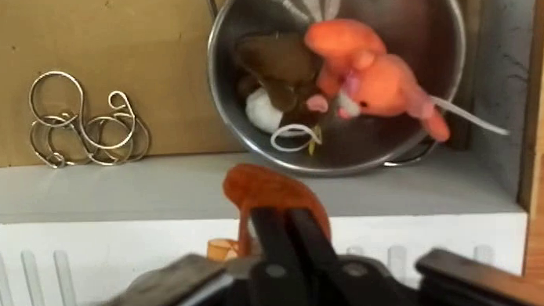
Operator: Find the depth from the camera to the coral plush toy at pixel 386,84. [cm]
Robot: 29.1 centimetres
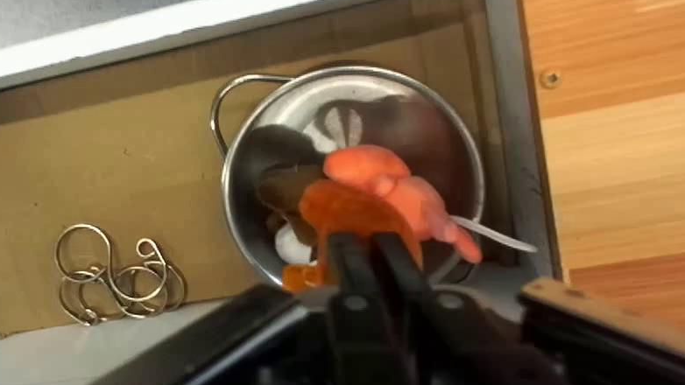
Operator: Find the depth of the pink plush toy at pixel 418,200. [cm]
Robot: 28.8 centimetres
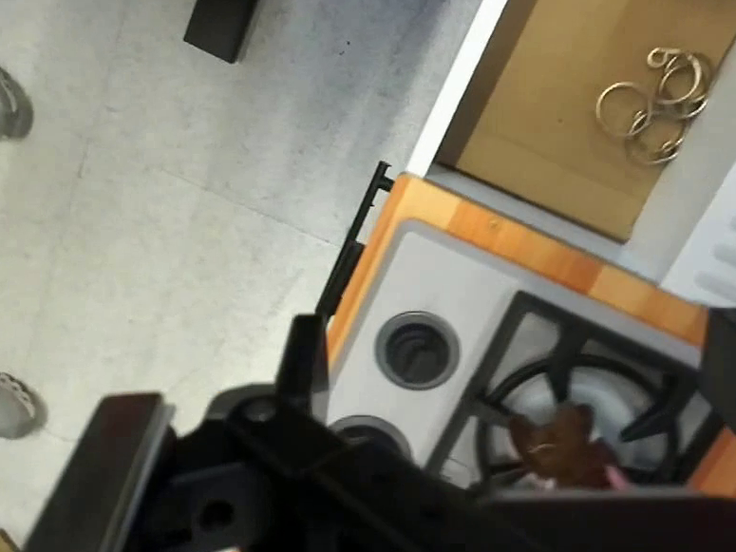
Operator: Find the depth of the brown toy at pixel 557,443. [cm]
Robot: 36.5 centimetres
